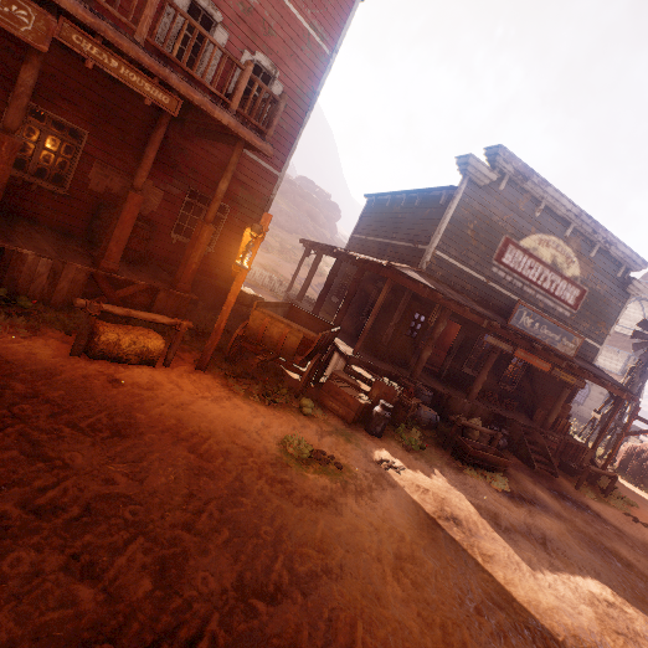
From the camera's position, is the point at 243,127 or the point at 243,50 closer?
the point at 243,127

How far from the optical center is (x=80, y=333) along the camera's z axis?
643cm

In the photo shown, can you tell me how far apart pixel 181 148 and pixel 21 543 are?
33.4ft

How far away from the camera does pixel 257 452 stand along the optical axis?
605 cm

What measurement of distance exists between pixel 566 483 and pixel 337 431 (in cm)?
936

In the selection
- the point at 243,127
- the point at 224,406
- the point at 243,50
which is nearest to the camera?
the point at 224,406

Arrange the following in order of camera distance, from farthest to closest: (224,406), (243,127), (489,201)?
(489,201) > (243,127) > (224,406)

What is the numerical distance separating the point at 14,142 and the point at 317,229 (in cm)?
5350

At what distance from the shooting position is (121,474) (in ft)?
14.4

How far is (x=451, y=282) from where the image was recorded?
13.8m

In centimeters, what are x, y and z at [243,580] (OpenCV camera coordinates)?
(-73, 240, 372)

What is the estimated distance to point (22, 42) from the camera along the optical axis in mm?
8369

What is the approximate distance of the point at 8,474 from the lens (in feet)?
12.5

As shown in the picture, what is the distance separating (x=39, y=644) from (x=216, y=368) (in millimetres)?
5991

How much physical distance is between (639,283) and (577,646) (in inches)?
633

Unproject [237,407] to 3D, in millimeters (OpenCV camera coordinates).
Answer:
(-1525, 1523, 7288)

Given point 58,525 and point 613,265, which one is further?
point 613,265

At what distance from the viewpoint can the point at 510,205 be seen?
13.6 metres

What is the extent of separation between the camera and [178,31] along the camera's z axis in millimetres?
9866

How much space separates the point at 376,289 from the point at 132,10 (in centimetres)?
1100

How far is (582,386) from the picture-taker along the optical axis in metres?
14.2

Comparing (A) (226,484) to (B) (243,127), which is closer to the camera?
(A) (226,484)

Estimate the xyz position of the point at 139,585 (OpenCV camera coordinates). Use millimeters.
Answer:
(-1469, 2109, 3269)
